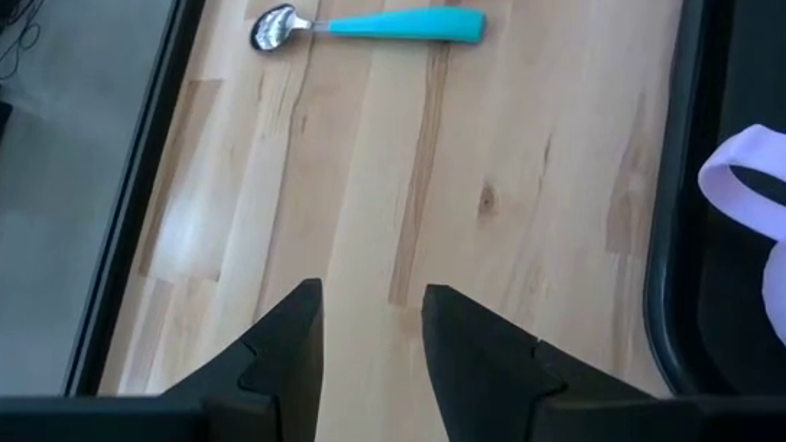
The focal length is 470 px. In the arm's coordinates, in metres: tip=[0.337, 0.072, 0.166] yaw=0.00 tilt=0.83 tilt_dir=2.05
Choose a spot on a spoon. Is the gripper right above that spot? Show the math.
Spoon: pixel (370, 23)
Going straight down, the gripper lands at: (491, 352)
Gap right in the image: about -0.048 m
Gap up in the image: about 0.217 m
Image right, in the arm's axes = (cos(yaw), sin(yaw)) = (cos(0.00), sin(0.00)) = (1.000, 0.000)
Image up, in the arm's axes = (-sin(yaw), cos(yaw)) = (0.000, 1.000)
Move = gap right * image right + gap up * image up = -0.048 * (1.000, 0.000) + 0.217 * (0.000, 1.000) = (-0.048, 0.217) m
New position = tip + move = (0.337, 0.072) + (-0.048, 0.217) = (0.289, 0.289) m
Length of the move = sqrt((-0.048)^2 + 0.217^2) = 0.222 m
Lined up (within 0.02 m)? 0.222 >= 0.02, so no
